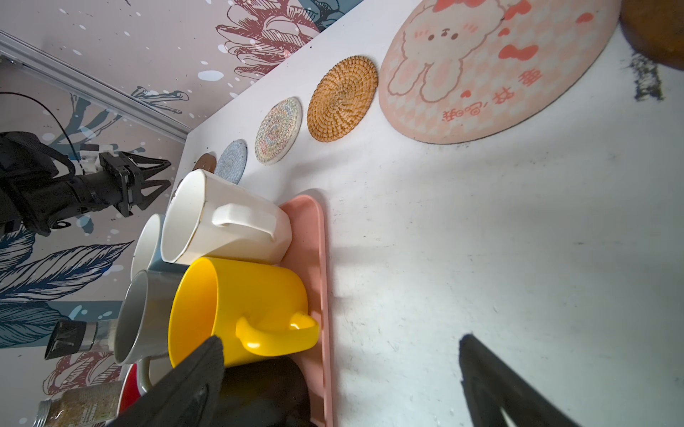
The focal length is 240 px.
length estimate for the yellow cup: 0.118 metres
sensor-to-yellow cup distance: 0.179 metres
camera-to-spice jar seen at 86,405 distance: 0.443 metres
